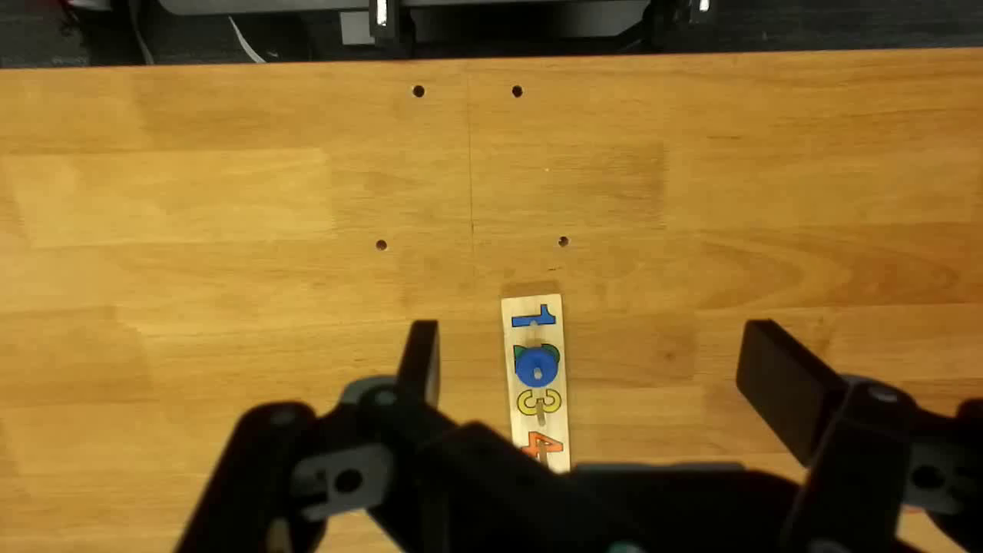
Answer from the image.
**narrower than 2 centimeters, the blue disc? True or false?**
false

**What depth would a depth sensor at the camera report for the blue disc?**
51.5 centimeters

